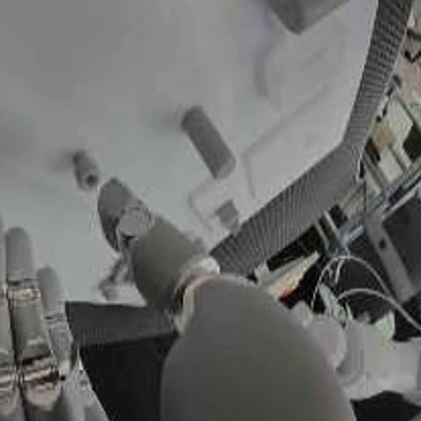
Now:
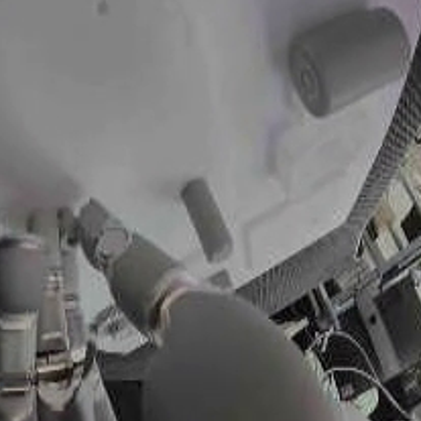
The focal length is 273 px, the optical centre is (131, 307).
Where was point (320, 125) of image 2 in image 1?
[301, 41]
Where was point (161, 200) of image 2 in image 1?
[164, 133]
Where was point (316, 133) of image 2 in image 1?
[299, 50]
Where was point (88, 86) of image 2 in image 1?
[93, 36]
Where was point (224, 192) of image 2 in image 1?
[221, 119]
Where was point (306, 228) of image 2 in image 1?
[304, 150]
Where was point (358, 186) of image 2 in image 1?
[350, 101]
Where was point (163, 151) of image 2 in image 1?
[162, 86]
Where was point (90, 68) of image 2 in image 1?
[93, 20]
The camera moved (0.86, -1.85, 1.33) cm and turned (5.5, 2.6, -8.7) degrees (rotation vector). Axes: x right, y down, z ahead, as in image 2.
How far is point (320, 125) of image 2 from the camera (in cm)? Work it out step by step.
Match in image 1: (301, 41)
Lens distortion: too large to triangulate
Depth ~ 14.2 cm
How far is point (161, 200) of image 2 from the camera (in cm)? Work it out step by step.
Match in image 1: (164, 133)
Lens distortion: too large to triangulate
Depth ~ 15.4 cm
